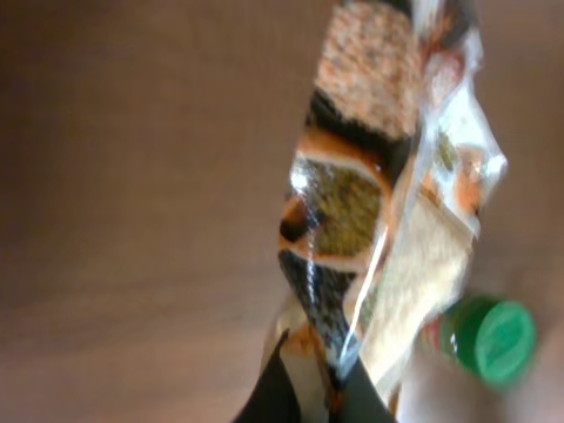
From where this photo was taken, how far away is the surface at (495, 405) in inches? 15.4
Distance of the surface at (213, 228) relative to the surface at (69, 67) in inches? 5.3
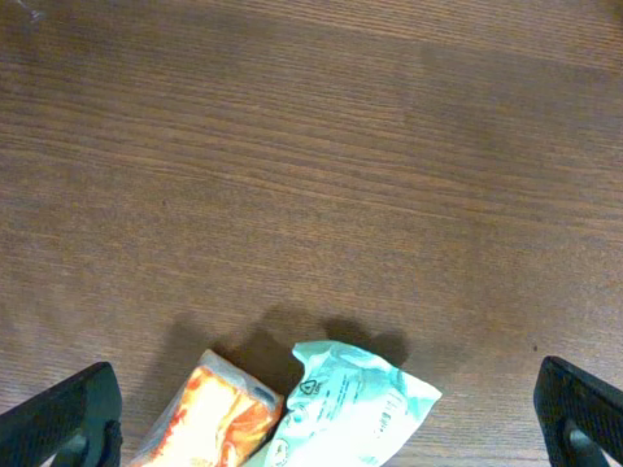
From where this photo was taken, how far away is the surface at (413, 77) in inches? 9.8
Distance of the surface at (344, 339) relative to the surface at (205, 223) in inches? 4.1
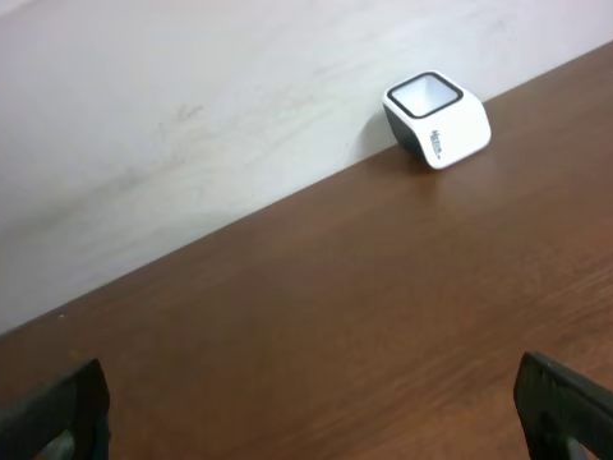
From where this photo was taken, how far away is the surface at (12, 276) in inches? 24.5
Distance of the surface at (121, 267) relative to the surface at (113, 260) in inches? 0.7
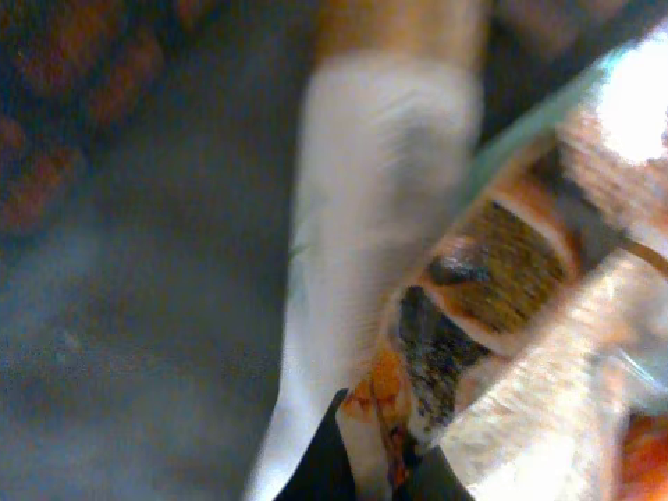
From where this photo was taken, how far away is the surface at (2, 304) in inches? 5.7
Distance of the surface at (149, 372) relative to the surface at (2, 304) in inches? 1.8
